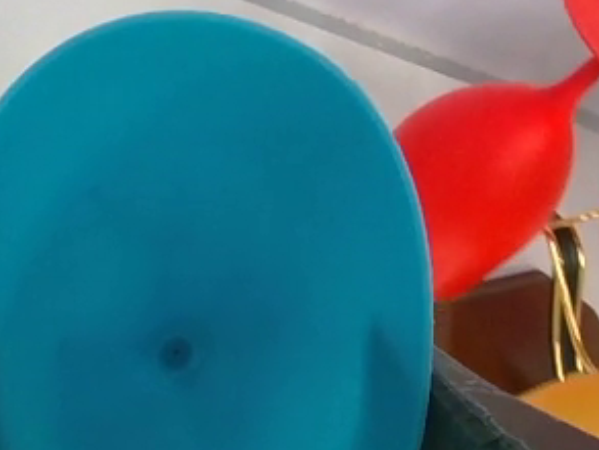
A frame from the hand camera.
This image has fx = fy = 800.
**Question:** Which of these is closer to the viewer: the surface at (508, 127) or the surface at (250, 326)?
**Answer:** the surface at (250, 326)

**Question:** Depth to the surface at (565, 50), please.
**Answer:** 65.1 centimeters

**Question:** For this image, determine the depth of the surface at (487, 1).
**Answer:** 62.6 centimeters

